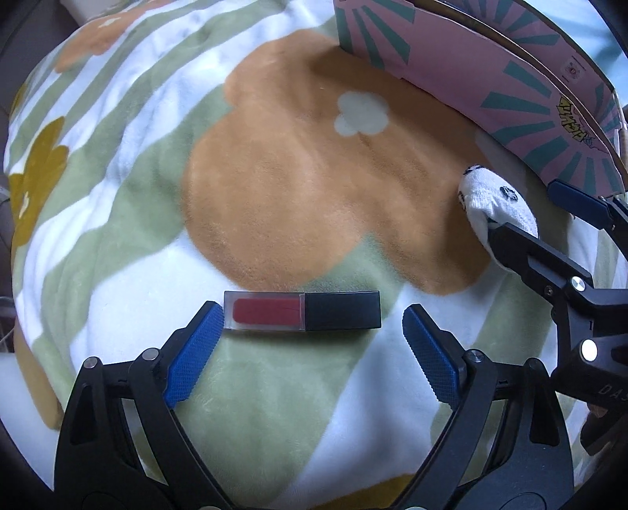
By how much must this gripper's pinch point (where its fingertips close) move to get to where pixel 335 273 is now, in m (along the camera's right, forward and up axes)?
(0.012, 0.010, 0.019)

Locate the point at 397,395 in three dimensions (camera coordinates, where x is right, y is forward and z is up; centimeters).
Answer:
(4.8, 11.6, -8.7)

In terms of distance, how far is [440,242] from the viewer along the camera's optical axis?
14.1cm

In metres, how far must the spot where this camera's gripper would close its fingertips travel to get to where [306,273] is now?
0.022

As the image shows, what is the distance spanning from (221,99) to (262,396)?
230mm

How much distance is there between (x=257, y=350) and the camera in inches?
4.75

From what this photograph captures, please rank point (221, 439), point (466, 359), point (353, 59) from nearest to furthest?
1. point (466, 359)
2. point (221, 439)
3. point (353, 59)

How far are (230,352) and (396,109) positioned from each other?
0.212 meters

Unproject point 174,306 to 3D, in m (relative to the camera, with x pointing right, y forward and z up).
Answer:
(-0.086, 0.127, -0.037)

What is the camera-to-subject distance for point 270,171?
0.159 m

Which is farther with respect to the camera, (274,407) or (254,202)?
(254,202)

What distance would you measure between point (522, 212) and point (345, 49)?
22.8cm

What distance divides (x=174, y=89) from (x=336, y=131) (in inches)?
7.09

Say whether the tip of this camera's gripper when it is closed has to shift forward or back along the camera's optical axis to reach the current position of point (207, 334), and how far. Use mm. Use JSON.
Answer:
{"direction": "back", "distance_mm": 33}

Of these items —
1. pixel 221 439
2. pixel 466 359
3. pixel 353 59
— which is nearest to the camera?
pixel 466 359

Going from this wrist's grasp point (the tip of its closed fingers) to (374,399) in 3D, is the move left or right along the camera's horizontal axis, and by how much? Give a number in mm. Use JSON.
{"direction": "right", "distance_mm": 34}

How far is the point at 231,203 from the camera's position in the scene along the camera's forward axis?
153mm

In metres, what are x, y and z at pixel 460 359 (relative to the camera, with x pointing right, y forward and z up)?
(0.052, 0.069, -0.040)

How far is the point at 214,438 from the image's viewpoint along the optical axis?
0.095m

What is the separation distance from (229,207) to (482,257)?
174 millimetres

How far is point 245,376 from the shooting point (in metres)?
0.112

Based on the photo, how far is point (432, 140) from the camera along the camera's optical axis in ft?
0.525

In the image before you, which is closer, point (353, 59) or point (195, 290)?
point (195, 290)

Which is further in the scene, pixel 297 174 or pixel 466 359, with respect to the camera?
pixel 297 174

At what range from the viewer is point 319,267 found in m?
0.141

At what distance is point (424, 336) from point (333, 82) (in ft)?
0.680

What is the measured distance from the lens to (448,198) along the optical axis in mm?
147
